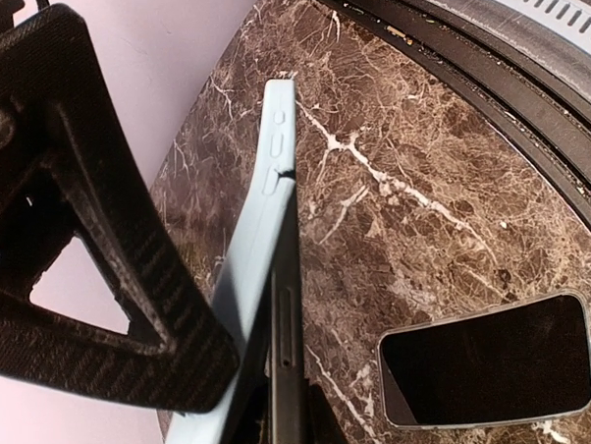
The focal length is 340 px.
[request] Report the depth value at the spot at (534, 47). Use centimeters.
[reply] 17.7
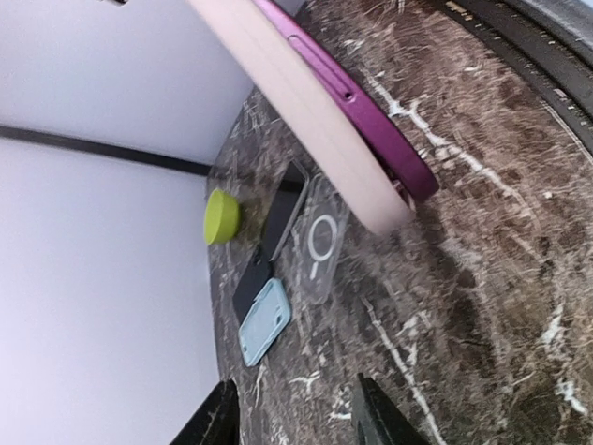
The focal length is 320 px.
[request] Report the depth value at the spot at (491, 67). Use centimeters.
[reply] 21.5
